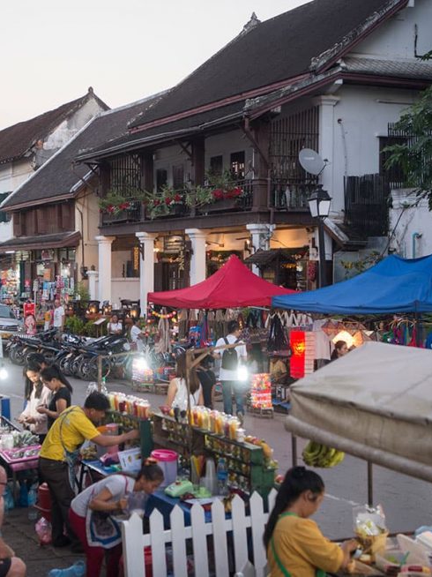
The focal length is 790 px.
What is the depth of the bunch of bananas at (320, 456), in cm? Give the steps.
Opposite edges: (303, 449), (341, 462)
Physical size: about 32.1 cm
Apparent size = sqrt((341 - 303)^2 + (462 - 449)^2) = 40 px
Distance = focal length * physical size / apparent size = 790 * 32.1 / 40 = 634.0 cm
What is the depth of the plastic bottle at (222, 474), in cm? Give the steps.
Opposite edges: (222, 458), (222, 495)
Physical size: about 34.2 cm
Apparent size = 495 - 458 = 37 px
Distance = focal length * physical size / apparent size = 790 * 34.2 / 37 = 730.2 cm
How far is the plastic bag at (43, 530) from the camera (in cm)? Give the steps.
Opposite edges: (42, 516), (42, 545)
Physical size: about 29.9 cm
Apparent size = 545 - 516 = 29 px
Distance = focal length * physical size / apparent size = 790 * 29.9 / 29 = 814.5 cm
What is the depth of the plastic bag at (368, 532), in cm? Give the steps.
Opposite edges: (365, 504), (375, 555)
Physical size: about 37.9 cm
Apparent size = sqrt((375 - 365)^2 + (555 - 504)^2) = 52 px
Distance = focal length * physical size / apparent size = 790 * 37.9 / 52 = 575.8 cm
